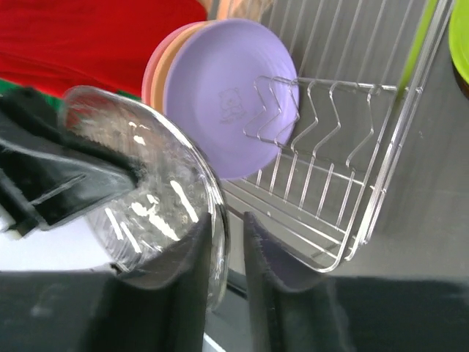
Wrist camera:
Moving straight along its axis, the tool tip reaches the level of the round lime green plastic plate @ (456, 23) after 7 inches.
The distance between the lens and the lavender plate @ (214, 100) is 14 inches.
Measured against the claw, the lavender plate @ (214, 100) lies left.
